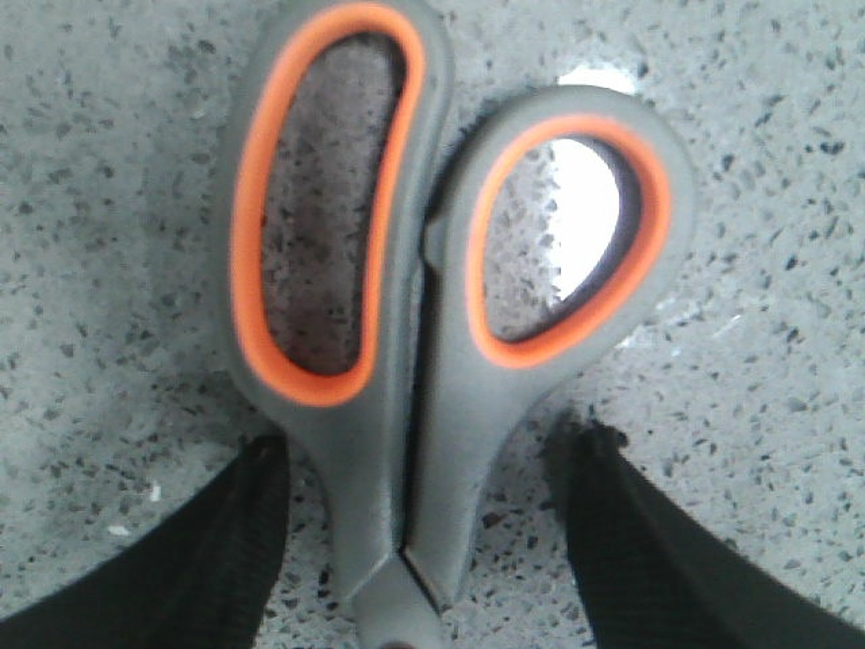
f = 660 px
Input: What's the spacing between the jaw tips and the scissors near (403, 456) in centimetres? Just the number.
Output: 0.7
